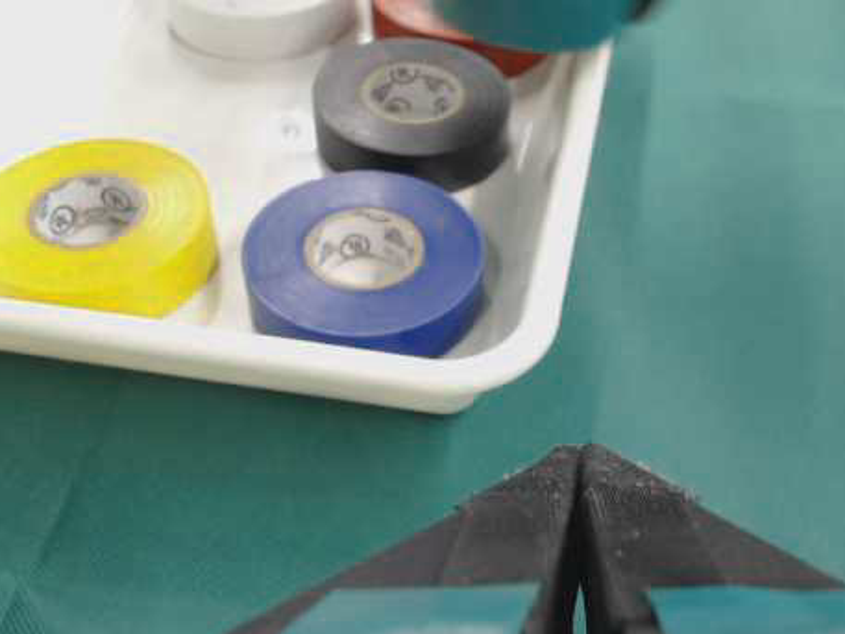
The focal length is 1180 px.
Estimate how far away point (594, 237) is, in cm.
37.4
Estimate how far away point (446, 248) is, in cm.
32.4
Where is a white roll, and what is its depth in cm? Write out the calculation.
Location: (232, 28)
Opposite edges: (174, 30), (344, 30)
Apparent span = 344 - 174 = 170 px
Physical span ≈ 6.0 cm
Distance from the camera = focal length × physical span / apparent span = 1180 × 6.0 / 170 = 41.6 cm
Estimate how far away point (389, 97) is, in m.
0.37
